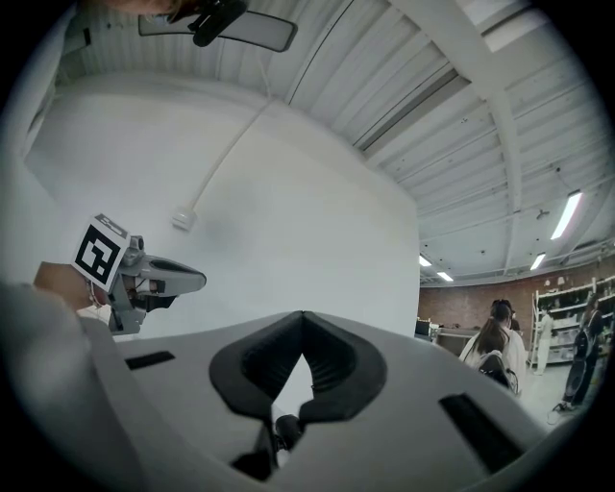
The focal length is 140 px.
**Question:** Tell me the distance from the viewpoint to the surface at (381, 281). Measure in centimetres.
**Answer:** The camera is 102.8 centimetres from the surface at (381, 281).

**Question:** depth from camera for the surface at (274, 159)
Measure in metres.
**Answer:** 0.848 metres or so.

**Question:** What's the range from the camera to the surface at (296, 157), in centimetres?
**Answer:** It's about 92.3 centimetres away.

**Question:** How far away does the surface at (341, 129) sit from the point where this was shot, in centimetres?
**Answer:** That's 111.5 centimetres.

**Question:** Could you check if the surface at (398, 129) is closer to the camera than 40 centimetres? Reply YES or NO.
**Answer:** NO.

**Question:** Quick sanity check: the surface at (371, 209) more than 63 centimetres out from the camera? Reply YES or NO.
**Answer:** YES.

